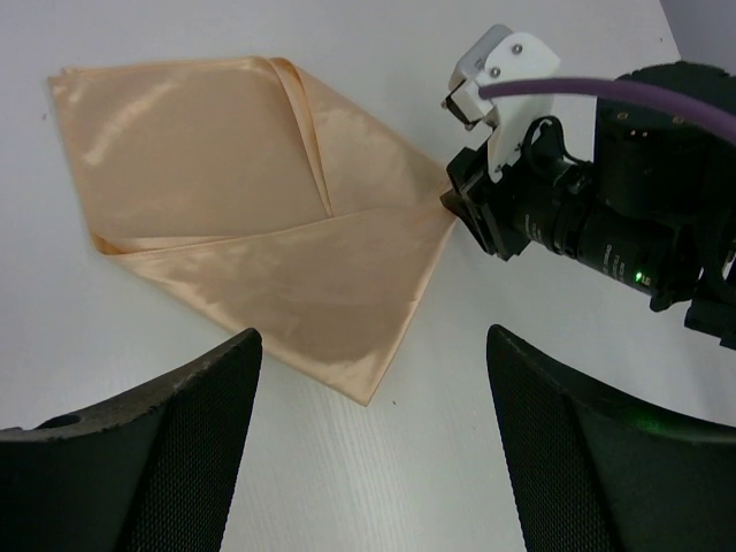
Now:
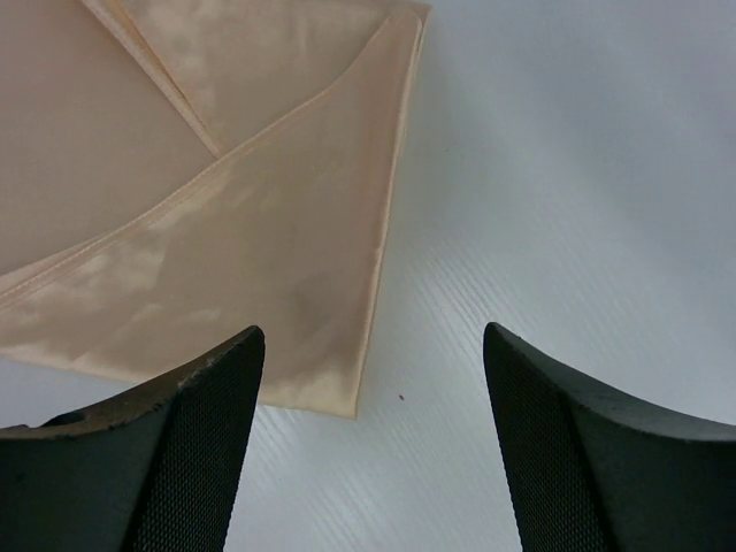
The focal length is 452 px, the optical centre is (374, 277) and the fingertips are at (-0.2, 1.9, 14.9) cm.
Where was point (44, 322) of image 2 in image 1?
[199, 273]
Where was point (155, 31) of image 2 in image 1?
[323, 137]
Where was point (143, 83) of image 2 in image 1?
[302, 160]
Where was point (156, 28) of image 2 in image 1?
[324, 136]
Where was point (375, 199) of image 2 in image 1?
[416, 273]
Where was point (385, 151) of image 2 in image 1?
[427, 250]
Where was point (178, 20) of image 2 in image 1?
[337, 136]
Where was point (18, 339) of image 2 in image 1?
[180, 278]
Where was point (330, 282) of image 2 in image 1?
[378, 311]
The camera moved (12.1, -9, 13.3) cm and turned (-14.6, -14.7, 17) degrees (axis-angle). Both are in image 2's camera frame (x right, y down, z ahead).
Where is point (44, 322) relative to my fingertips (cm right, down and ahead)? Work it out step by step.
In image 1: (199, 273)
Lens distortion: small
Corrected for the turn = (199, 273) rotated by (14.6, 14.7, -17) degrees = (309, 193)
Parallax in x = 309 - 44 = 265 px
Pixels from centre = 309 - 374 = -65 px
Depth = (focal length * move right - pixels from centre * move ahead) / parallax = (452 * 12.1 - (-65) * 13.3) / 265 = (5469.2 - (-864.5)) / 265 = 6333.7 / 265 = 23.9 cm
Right of the camera: about -17.7 cm
Down from the camera: about 2.4 cm
Offset = (right, down, depth) - fingertips = (-17.7, 2.4, 23.9) - (-0.2, 1.9, 14.9) = (-17.5, 0.5, 9.0) cm
Between the fingers? no
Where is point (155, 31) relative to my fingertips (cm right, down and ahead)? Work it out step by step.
In image 1: (323, 137)
Lens distortion: small
Corrected for the turn = (323, 137) rotated by (14.6, 14.7, -17) degrees = (378, 6)
Parallax in x = 378 - 155 = 223 px
Pixels from centre = 378 - 374 = 4 px
Depth = (focal length * move right - pixels from centre * move ahead) / parallax = (452 * 12.1 - 4 * 13.3) / 223 = (5469.2 - 53.2) / 223 = 5416 / 223 = 24.3 cm
Right of the camera: about -11.9 cm
Down from the camera: about -13.4 cm
Offset = (right, down, depth) - fingertips = (-11.9, -13.4, 24.3) - (-0.2, 1.9, 14.9) = (-11.7, -15.3, 9.4) cm
Between the fingers? no
